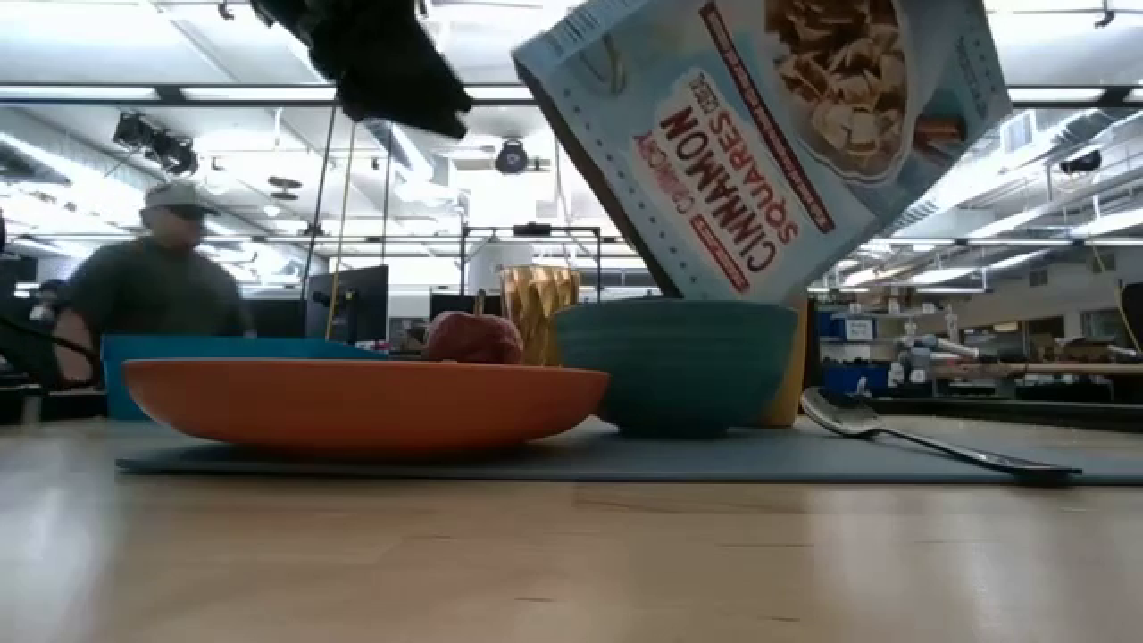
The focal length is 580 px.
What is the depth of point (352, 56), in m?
0.329
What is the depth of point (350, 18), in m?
0.319
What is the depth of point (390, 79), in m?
0.344
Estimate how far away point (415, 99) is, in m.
0.405
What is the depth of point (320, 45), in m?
0.361
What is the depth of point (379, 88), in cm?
40.2
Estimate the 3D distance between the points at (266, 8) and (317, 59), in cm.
3.7
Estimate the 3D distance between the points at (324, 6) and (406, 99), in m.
0.115
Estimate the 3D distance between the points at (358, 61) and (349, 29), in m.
0.022
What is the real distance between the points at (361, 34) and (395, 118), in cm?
8.5
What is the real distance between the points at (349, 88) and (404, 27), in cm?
9.8
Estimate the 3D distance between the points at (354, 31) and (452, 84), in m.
0.061
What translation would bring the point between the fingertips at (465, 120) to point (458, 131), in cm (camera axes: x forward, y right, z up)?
2.2, -0.9, 0.0
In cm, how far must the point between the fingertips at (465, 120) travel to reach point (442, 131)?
2.7
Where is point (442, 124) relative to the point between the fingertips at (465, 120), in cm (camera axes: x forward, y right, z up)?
1.9, -2.0, 0.4
